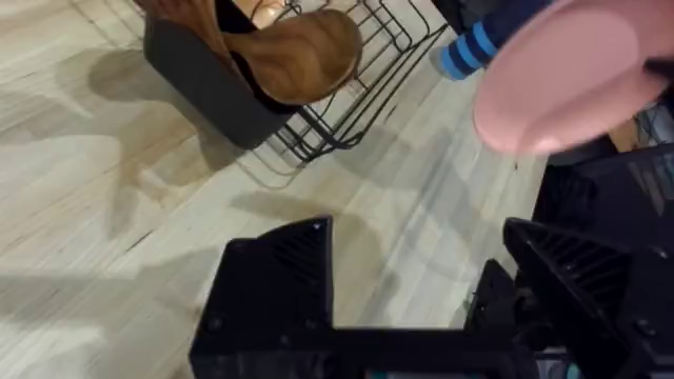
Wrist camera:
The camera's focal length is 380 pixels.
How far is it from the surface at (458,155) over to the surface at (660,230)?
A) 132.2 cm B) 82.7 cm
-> A
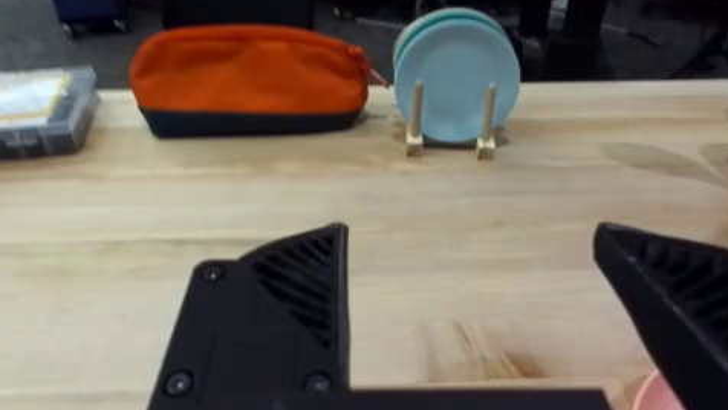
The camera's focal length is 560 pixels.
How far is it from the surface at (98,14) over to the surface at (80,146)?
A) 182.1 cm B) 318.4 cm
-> B
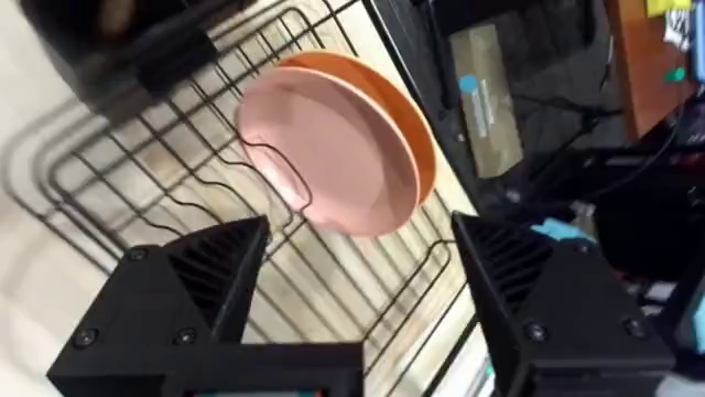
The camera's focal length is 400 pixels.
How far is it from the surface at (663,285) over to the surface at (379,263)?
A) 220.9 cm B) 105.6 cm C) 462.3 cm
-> A
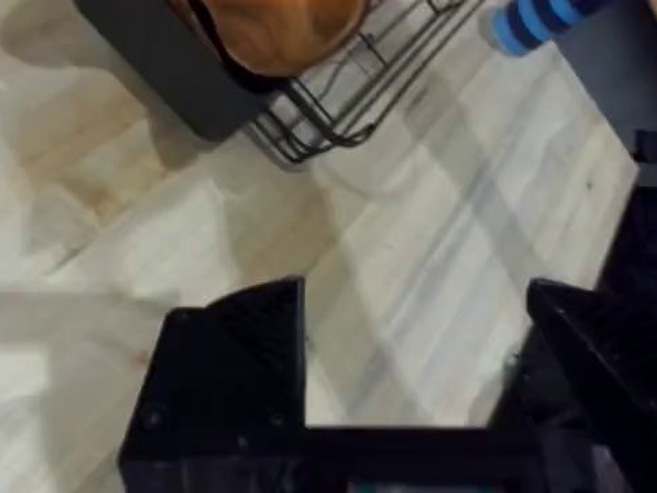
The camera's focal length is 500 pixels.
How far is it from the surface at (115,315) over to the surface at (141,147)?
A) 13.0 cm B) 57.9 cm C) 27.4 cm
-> A
